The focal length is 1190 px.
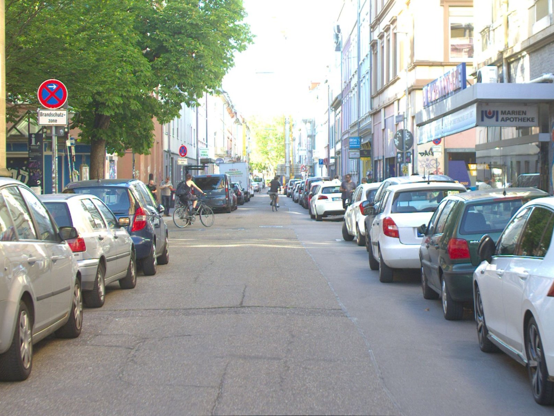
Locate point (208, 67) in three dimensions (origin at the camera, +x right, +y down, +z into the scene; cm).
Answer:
(-235, -477, 4054)

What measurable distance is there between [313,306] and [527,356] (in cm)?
539

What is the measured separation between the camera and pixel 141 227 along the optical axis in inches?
740

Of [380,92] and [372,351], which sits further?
[380,92]

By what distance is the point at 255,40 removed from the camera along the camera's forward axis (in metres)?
44.5

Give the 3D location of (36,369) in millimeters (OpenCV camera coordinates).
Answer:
(-1823, 1217, 9033)

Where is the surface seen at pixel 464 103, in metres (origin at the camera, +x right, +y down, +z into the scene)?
(4.14, -2.28, 26.05)

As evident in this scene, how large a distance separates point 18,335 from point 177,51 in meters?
32.0

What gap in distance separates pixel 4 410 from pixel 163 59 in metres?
32.7

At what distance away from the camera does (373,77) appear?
235 feet

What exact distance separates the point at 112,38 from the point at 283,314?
1944 cm

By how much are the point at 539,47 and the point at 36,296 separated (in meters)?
18.2

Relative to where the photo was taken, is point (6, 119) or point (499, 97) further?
point (6, 119)

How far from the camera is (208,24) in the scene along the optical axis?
134ft

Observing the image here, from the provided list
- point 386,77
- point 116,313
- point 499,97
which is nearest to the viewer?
point 116,313

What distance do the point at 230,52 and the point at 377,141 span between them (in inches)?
1028

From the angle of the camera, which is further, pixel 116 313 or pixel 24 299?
pixel 116 313

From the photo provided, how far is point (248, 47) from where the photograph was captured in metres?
41.9

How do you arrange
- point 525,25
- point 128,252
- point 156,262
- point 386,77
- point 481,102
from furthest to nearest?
point 386,77, point 525,25, point 481,102, point 156,262, point 128,252

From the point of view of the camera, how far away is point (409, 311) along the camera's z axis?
14072 mm

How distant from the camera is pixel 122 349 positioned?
10.7 metres

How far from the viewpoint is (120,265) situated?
15076 millimetres

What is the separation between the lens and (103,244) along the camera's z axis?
47.8 feet
